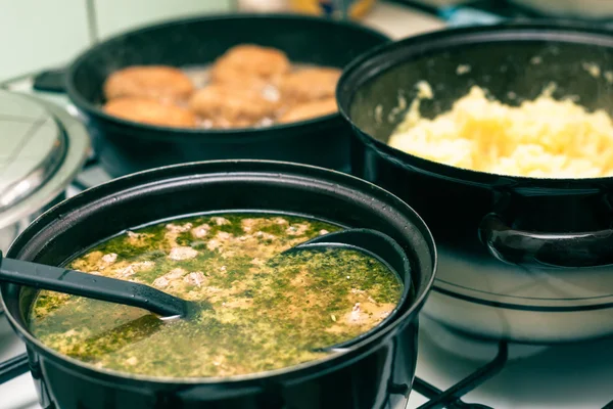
Checking: how far is the soup in pot from my camera right now? No need to be exact.
67 centimetres from the camera.

Camera distance of the pot rim seen at (206,133)? No need to be exact.
It's about 84 centimetres away.

Does the point at (434,169) lie beyond 100 centimetres of the camera? Write 1 for yes and 0 for no.
0

Out of the point at (478,350) and the point at (14,45), which one is the farther away?
The point at (14,45) is the more distant one.

Please tell me the depth of the point at (303,262) as seen from the camera. No need to be exact.
Depth: 70 centimetres.

